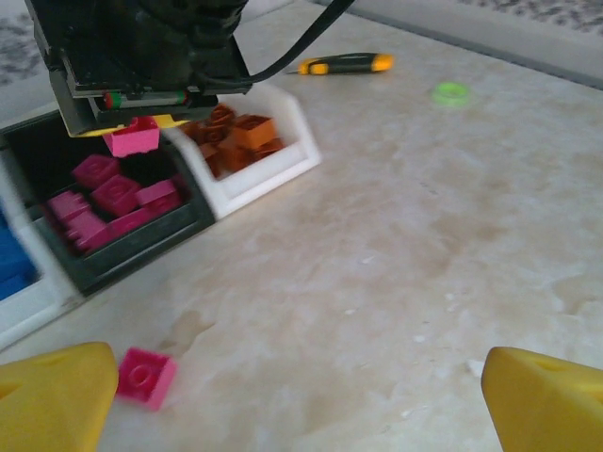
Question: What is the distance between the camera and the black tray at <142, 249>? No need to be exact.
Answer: The black tray at <142, 249> sits 295 millimeters from the camera.

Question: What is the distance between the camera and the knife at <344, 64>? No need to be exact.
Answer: The knife at <344, 64> sits 525 millimeters from the camera.

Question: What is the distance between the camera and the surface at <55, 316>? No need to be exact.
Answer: The surface at <55, 316> sits 269 millimeters from the camera.

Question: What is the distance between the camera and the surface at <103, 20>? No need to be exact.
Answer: The surface at <103, 20> sits 166 millimeters from the camera.

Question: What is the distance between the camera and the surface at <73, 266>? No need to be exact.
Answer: The surface at <73, 266> sits 269 millimeters from the camera.

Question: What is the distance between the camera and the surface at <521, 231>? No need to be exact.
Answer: The surface at <521, 231> sits 338 millimeters from the camera.

